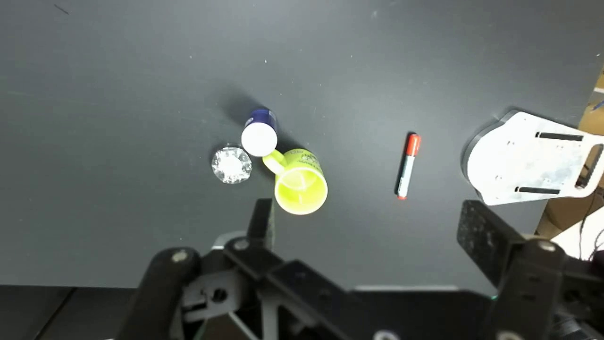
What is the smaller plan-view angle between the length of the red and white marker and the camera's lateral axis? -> 84°
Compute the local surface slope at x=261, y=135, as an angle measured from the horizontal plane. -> 3°
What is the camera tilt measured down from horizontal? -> 67°
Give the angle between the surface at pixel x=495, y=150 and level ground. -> 0°
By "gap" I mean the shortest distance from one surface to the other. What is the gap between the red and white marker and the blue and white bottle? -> 0.248 m
